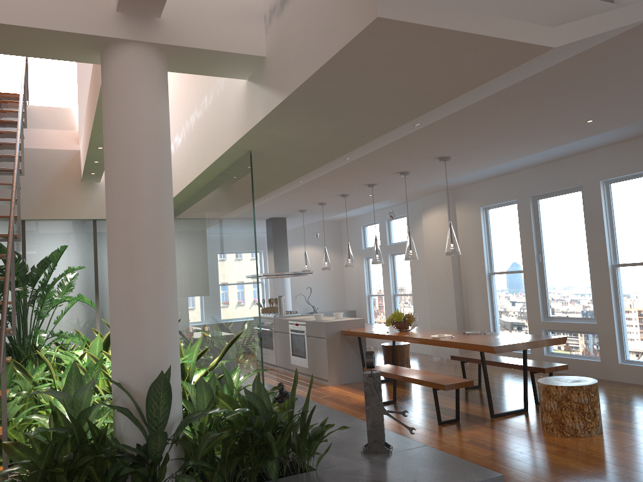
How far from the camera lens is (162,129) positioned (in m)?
2.79

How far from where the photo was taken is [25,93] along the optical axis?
227 inches

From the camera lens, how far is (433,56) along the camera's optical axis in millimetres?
2377

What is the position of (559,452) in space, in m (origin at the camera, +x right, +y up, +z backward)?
(1.74, -1.54, -4.06)

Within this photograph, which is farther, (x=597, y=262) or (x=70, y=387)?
(x=597, y=262)

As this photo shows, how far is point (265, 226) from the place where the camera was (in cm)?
1082

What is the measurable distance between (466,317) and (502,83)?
6.10 m

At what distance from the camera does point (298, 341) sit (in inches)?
321

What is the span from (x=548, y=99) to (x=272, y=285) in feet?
29.1

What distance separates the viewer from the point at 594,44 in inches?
115

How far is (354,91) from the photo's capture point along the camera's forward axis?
2.75 metres

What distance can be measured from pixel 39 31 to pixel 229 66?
3.13 feet

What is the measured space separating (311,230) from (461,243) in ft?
13.7

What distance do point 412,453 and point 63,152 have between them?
17.7ft

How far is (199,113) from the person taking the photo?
4390 mm

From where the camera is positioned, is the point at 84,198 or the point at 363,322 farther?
the point at 363,322

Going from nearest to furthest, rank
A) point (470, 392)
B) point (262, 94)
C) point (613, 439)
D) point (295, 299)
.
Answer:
point (262, 94), point (613, 439), point (470, 392), point (295, 299)

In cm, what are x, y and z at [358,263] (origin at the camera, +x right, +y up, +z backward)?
(79, -49, -1181)

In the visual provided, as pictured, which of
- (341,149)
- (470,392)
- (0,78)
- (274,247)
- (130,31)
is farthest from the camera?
(274,247)

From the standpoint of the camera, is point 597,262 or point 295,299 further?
point 295,299

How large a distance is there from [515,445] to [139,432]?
9.73 feet

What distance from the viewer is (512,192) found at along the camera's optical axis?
7806mm

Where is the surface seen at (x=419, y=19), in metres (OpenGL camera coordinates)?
(0.36, 0.82, -2.06)
